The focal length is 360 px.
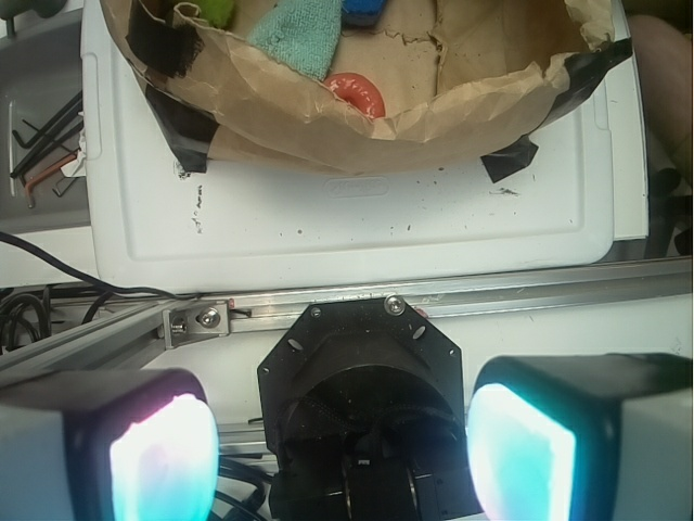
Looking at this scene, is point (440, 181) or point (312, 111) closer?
point (312, 111)

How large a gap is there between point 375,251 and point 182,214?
150 mm

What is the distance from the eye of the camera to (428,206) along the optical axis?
269 mm

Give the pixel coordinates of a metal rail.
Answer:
[522,293]

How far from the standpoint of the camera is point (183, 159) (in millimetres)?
259

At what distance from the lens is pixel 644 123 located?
26.6 centimetres

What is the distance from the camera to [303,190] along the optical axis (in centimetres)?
27.1

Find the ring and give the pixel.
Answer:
(357, 94)

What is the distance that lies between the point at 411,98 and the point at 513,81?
0.404 feet

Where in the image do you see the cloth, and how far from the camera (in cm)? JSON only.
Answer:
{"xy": [297, 33], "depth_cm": 23.2}

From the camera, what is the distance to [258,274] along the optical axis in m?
0.27

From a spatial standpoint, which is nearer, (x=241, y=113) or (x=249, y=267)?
(x=241, y=113)

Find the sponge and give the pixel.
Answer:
[361, 10]

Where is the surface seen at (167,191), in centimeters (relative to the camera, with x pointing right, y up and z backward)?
(-12.5, 5.7, -27.2)

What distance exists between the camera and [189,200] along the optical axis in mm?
272

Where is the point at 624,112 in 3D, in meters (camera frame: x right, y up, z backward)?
(0.237, 0.123, -0.264)

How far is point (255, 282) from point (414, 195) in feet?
0.45

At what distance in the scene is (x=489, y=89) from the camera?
149 mm

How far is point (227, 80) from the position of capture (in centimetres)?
14.8

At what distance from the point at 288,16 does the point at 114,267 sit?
0.731ft
